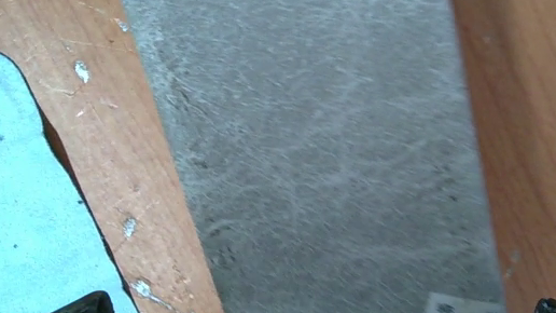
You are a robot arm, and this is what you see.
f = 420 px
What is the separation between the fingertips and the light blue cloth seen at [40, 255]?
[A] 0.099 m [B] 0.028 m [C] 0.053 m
[A] 0.099 m
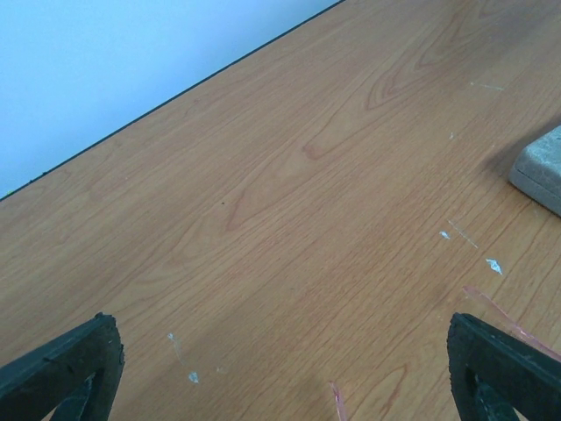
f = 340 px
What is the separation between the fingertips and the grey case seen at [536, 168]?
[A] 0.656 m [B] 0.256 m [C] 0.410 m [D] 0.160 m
[B] 0.256 m
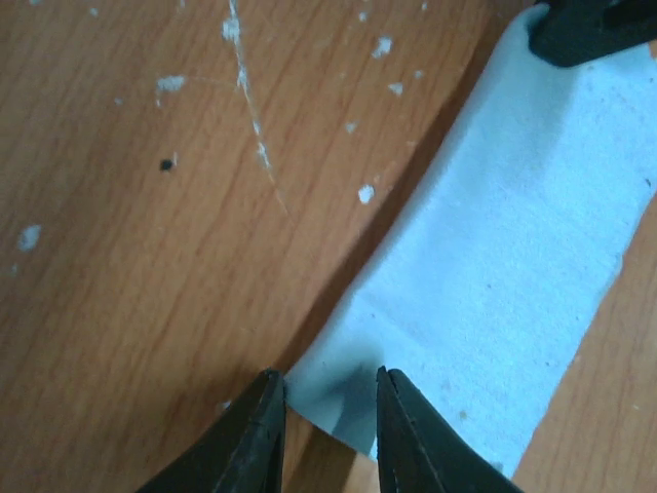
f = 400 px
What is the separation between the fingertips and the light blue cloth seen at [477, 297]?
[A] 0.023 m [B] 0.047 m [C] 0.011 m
[B] 0.047 m
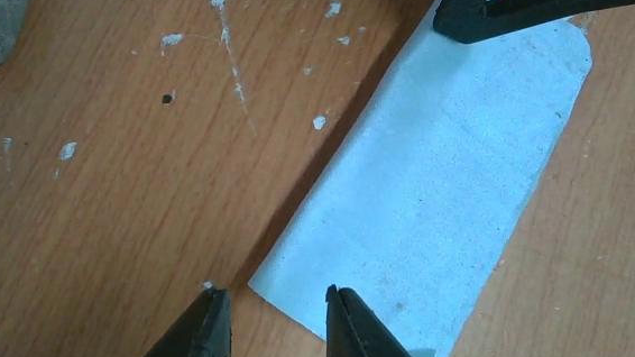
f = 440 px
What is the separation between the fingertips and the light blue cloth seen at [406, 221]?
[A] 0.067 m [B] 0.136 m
[A] 0.067 m
